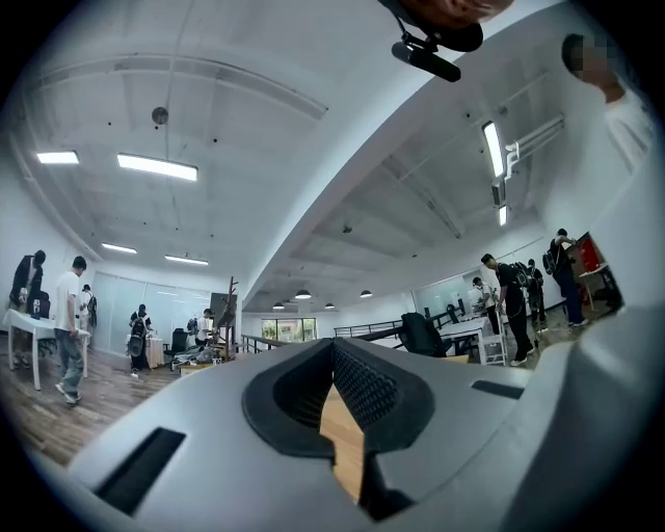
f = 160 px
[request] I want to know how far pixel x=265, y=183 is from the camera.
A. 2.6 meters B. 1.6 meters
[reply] A
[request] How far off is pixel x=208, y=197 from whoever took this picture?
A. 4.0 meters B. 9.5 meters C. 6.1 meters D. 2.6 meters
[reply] D
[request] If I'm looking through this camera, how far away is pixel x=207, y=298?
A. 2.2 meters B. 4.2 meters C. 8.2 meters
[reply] B
